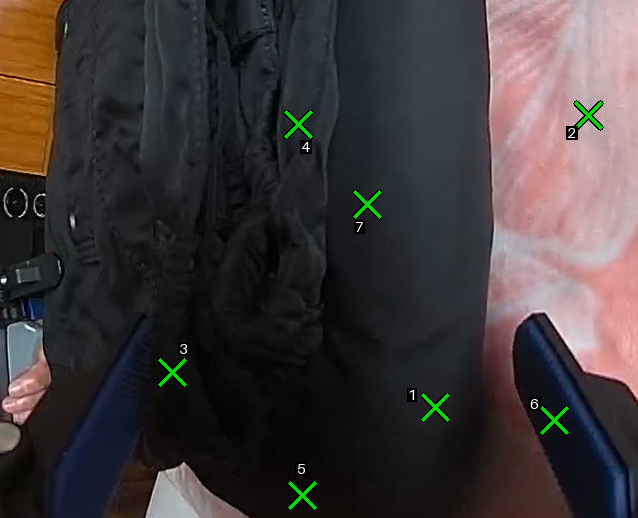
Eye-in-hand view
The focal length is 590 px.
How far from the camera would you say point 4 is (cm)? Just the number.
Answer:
12.4
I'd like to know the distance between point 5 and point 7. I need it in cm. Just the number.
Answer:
7.5
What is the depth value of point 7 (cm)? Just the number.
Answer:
12.4
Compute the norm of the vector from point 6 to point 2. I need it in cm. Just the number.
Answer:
6.8
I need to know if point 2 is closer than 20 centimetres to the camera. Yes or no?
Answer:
Yes
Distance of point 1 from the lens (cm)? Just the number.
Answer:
12.1
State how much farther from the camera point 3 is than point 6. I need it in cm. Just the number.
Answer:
3.5
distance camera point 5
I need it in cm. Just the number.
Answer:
14.0
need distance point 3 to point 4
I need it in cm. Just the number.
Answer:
6.2
